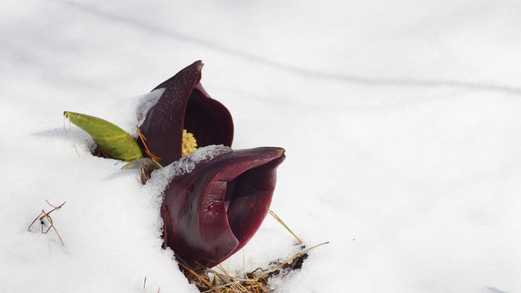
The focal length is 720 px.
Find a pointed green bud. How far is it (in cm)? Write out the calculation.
Pixel: (108, 136)
Opposite edges: (65, 111), (141, 157)
Apparent size = sqrt((141 - 65)^2 + (157 - 111)^2) = 89 px
Real size ≈ 8.1 cm
Depth = focal length * real size / apparent size = 720 * 8.1 / 89 = 65.5 cm
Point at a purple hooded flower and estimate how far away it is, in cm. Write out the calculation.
Pixel: (219, 204)
Opposite edges: (172, 250), (281, 148)
Apparent size = sqrt((281 - 172)^2 + (250 - 148)^2) = 149 px
Real size ≈ 12.3 cm
Depth = focal length * real size / apparent size = 720 * 12.3 / 149 = 59.4 cm
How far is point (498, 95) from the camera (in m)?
0.853
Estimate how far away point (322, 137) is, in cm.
80.8
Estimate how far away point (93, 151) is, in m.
0.686
